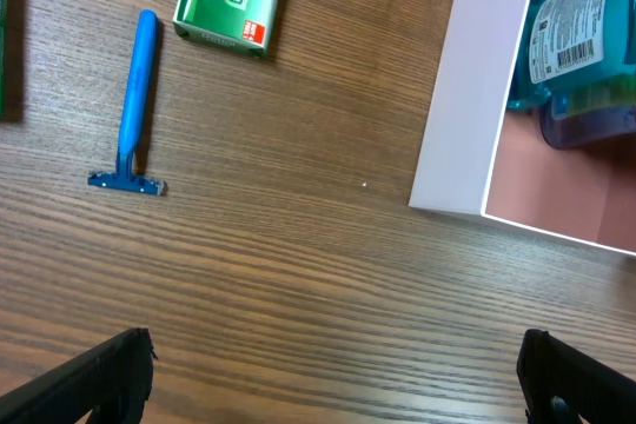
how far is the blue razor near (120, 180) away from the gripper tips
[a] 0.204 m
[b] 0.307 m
a
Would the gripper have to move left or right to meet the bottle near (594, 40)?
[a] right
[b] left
a
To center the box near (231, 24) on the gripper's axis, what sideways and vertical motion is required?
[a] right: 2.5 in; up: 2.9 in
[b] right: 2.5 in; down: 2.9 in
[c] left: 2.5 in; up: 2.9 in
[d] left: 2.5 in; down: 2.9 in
c
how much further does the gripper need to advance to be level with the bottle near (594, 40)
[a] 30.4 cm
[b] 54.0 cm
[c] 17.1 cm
c
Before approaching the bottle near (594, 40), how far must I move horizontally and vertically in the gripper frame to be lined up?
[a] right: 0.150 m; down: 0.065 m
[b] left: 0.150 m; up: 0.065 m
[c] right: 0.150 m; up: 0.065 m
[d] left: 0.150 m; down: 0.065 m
c
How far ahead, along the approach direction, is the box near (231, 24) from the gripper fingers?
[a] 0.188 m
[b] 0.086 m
a
